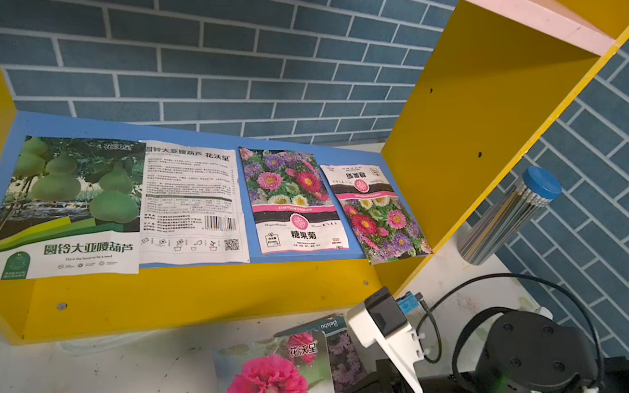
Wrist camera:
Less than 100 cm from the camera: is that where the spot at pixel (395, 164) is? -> Yes.
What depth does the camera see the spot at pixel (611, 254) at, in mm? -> Around 608 mm.
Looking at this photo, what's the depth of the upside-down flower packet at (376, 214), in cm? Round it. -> Around 47 cm.
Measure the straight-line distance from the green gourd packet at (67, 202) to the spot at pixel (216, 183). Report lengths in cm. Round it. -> Around 14 cm.
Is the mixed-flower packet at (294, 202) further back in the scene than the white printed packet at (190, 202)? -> Yes.
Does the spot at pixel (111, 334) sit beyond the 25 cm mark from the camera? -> Yes.
